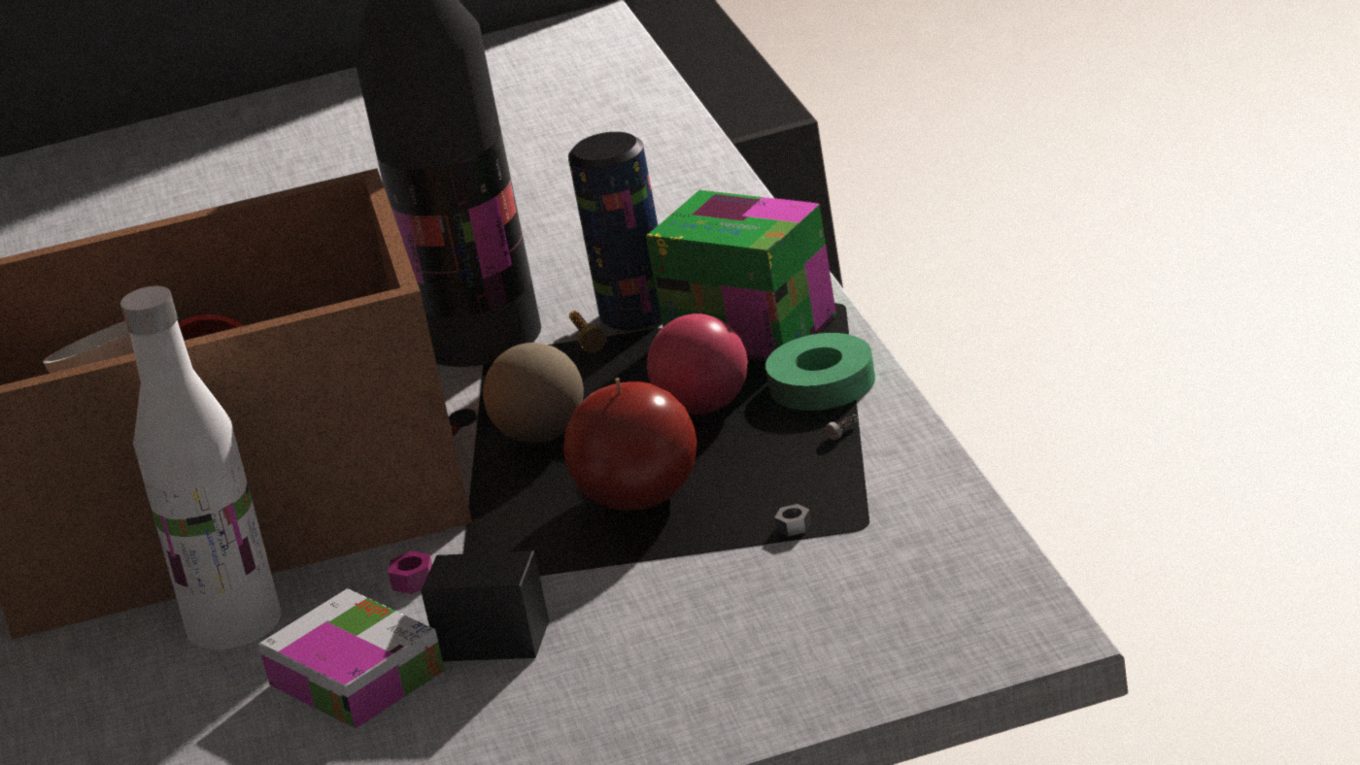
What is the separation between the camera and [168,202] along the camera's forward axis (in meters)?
2.58

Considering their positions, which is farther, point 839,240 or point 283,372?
point 839,240

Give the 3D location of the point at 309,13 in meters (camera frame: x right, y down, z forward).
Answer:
(-0.318, -0.317, 2.742)

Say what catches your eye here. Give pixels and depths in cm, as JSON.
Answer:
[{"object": "nut", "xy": [409, 572], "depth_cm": 199.2}]

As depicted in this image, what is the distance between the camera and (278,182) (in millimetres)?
2583

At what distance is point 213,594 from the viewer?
1.95 metres

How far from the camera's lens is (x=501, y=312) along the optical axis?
223.4cm

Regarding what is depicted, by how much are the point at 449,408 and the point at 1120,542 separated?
138.6 centimetres

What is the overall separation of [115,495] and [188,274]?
0.21m

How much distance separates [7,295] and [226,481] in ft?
0.94

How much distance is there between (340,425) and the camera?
6.582 feet

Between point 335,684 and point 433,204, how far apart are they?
0.44 metres

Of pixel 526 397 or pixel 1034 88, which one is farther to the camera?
pixel 1034 88

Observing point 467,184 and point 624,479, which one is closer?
point 624,479

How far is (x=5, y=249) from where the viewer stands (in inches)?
100.62

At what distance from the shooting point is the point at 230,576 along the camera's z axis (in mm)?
1951

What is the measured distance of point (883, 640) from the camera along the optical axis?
6.119ft

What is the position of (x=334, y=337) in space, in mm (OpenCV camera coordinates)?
(-214, -28, 1978)
